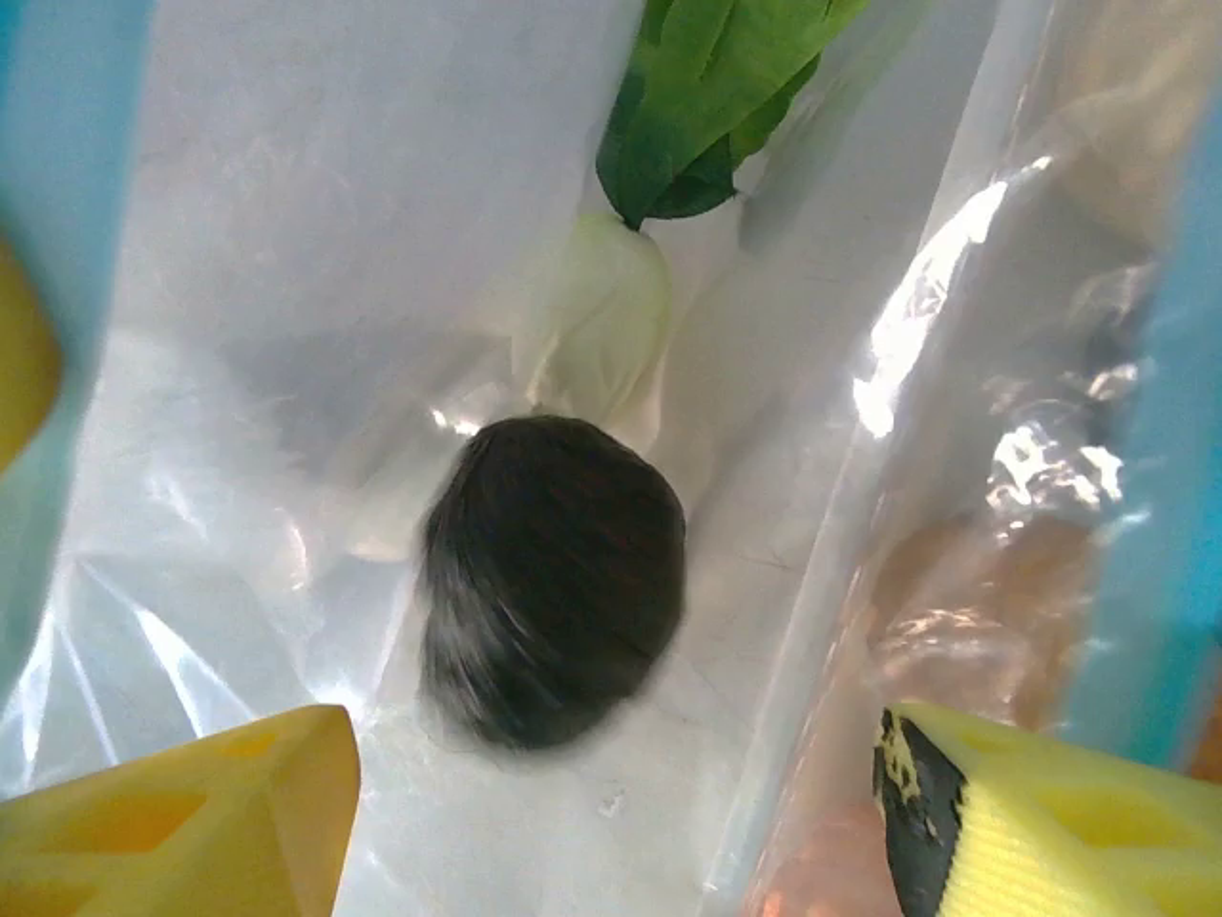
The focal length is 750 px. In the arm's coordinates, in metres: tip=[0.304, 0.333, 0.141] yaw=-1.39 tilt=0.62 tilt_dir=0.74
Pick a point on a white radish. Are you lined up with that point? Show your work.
White radish: at (594, 325)
Going straight down, the gripper lands at: (773, 609)
Gap right in the image ≈ -0.034 m
Gap up in the image ≈ 0.073 m
Image right, in the arm's axes = (cos(yaw), sin(yaw)) = (cos(-1.39), sin(-1.39)) = (0.180, -0.984)
Image up, in the arm's axes = (-sin(yaw), cos(yaw)) = (0.984, 0.180)
Move = gap right × image right + gap up × image up = -0.034 × (0.180, -0.984) + 0.073 × (0.984, 0.180) = (0.066, 0.047) m
Target = tip + move = (0.304, 0.333) + (0.066, 0.047) = (0.370, 0.380) m
Length of the move = √(0.066² + 0.047²) = 0.081 m
Lined up (within 0.02 m)? 0.081 ≥ 0.02, so no
